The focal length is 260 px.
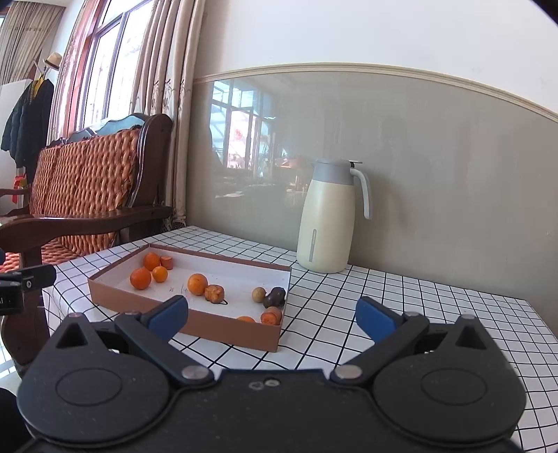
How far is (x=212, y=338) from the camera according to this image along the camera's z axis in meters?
0.347

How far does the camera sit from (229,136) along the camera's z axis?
833mm

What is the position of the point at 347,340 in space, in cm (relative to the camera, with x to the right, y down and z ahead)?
(11.8, 16.3, 37.6)

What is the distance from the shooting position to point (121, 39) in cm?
117.4

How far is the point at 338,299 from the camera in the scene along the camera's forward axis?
0.508 metres

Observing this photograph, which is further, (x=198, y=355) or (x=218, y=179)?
(x=218, y=179)

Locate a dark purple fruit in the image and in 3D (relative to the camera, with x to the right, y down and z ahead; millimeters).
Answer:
(274, 296), at (4, 100, 433)

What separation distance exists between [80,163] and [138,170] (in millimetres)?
548

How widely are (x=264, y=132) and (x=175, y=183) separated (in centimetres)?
38.2

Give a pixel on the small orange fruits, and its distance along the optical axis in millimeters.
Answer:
(140, 278), 439 millimeters

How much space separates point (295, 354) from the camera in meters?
0.341

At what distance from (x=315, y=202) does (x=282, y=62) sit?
1.654 feet

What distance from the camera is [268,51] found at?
723 mm

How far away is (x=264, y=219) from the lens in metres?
0.835

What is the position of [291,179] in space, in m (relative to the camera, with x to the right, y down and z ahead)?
(0.056, -0.173, 0.770)

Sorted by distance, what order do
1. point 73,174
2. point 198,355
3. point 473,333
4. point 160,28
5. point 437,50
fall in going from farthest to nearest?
point 73,174, point 160,28, point 437,50, point 198,355, point 473,333

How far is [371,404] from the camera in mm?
45

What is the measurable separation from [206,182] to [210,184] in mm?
21

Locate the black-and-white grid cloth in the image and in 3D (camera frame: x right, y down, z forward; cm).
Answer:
(430, 297), at (37.2, 14.2, 52.0)

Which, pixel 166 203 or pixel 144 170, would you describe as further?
pixel 166 203
